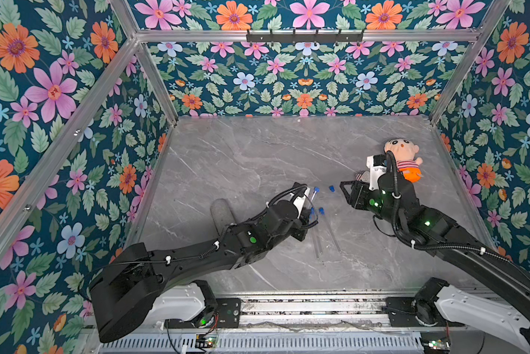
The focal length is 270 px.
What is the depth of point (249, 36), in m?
0.932
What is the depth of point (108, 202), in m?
0.856
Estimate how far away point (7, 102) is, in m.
0.553
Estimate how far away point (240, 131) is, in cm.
117.3
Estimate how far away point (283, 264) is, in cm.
84.0
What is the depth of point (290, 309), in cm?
76.6
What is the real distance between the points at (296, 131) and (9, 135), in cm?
86.6
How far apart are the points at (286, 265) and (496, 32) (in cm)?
102.1
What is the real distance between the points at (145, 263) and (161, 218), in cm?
51.1
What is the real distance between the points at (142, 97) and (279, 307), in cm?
87.7
